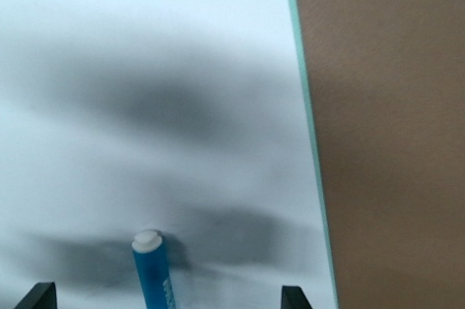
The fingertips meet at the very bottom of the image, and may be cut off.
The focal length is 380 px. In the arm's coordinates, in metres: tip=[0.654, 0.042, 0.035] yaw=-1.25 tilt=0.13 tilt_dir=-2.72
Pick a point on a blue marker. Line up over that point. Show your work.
Blue marker: pixel (150, 253)
Where the gripper would land: (175, 253)
Gap right in the picture ~ -0.011 m
Gap up in the picture ~ 0.007 m
Picture right, in the arm's axes = (cos(yaw), sin(yaw)) = (cos(-1.25), sin(-1.25)) = (0.315, -0.949)
Picture up, in the arm's axes = (-sin(yaw), cos(yaw)) = (0.949, 0.315)
Move = gap right * picture right + gap up * picture up = -0.011 * (0.315, -0.949) + 0.007 * (0.949, 0.315) = (0.003, 0.013) m
Goal = tip + move = (0.654, 0.042) + (0.003, 0.013) = (0.657, 0.055) m
Distance to move = sqrt(0.003**2 + 0.013**2) = 0.013 m
Lined up before the move (within 0.02 m)? 0.013 < 0.02, so yes
